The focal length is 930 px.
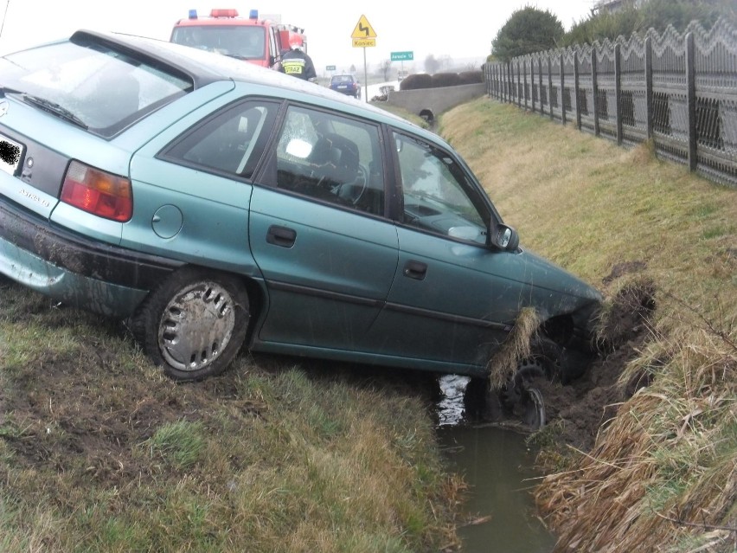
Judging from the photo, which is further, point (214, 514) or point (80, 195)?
point (80, 195)

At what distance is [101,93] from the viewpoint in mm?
4926

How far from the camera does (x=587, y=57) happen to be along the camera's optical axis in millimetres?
17641

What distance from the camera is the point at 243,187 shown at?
4754mm

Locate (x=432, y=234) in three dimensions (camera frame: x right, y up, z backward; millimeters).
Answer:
(384, 251, -5594)

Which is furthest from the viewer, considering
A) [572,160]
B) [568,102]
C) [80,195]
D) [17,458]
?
[568,102]

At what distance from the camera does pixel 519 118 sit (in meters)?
25.7

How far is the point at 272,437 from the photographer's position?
4422 mm

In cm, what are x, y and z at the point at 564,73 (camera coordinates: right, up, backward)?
(435, 449, -2053)

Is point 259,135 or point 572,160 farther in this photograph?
point 572,160

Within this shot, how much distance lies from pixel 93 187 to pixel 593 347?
3.93 metres

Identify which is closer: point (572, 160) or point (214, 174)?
point (214, 174)

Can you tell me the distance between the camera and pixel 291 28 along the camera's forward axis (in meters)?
23.3

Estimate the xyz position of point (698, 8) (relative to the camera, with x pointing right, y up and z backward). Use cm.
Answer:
(705, 573, -1978)

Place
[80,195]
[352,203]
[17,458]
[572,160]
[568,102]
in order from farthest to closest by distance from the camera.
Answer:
[568,102], [572,160], [352,203], [80,195], [17,458]

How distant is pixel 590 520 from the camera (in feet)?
15.0

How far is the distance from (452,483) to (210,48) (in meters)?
13.9

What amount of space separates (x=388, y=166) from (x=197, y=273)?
1437 millimetres

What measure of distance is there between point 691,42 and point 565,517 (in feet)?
23.7

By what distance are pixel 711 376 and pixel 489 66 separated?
124 feet

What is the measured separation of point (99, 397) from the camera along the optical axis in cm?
410

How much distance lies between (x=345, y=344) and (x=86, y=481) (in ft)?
6.92

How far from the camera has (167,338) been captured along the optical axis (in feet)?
15.0
